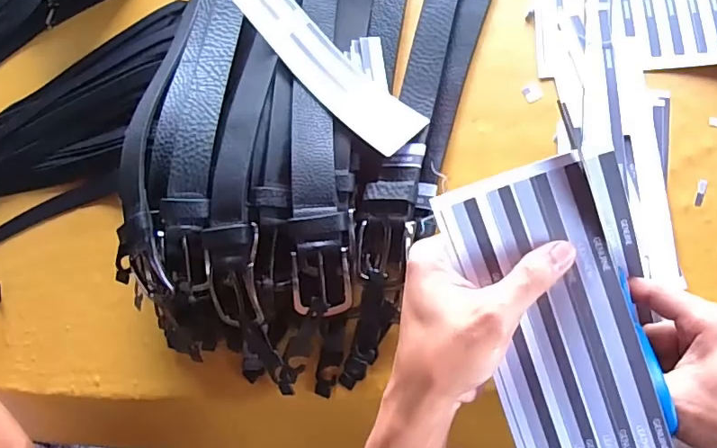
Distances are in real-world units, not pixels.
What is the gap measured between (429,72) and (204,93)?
0.655 ft

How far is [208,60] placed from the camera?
49.7 cm

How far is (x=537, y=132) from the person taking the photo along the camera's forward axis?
40.9 centimetres

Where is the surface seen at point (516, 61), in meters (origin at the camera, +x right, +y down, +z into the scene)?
(0.124, -0.137, 0.435)

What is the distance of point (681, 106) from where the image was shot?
364 millimetres

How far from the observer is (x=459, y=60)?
45.5cm

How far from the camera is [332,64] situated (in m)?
0.47

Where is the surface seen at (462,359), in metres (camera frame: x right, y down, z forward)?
(0.049, 0.065, 0.258)

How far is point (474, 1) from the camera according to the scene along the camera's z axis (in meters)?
0.46

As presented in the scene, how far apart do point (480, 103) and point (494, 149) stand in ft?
0.15

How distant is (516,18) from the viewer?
0.44m

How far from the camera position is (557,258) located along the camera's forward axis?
266mm

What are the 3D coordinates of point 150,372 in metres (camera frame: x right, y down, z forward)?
(-0.223, 0.142, 0.532)

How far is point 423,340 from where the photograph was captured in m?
0.27
